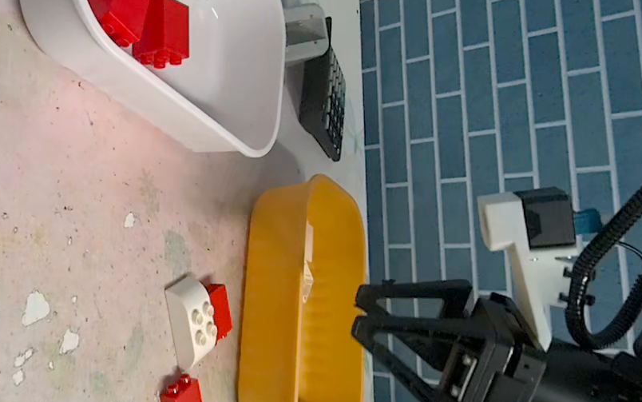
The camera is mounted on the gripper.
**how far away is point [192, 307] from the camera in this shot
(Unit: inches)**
16.4in

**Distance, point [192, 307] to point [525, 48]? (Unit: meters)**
0.685m

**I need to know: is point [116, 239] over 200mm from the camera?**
yes

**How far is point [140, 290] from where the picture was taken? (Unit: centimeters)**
38.7cm

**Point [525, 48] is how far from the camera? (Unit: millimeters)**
904mm

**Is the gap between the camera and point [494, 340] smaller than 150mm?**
no

